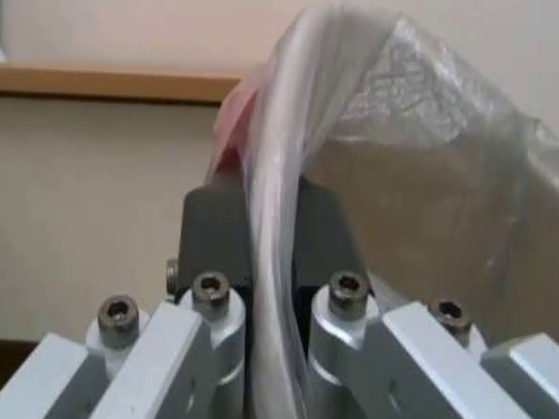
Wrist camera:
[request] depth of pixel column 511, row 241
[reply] 18.6cm
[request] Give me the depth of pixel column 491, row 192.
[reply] 17.8cm
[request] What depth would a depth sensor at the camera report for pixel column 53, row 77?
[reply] 29.7cm
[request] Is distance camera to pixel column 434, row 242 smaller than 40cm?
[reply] yes
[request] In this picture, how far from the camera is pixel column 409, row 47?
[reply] 15.6cm
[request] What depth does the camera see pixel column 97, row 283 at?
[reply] 34.4cm
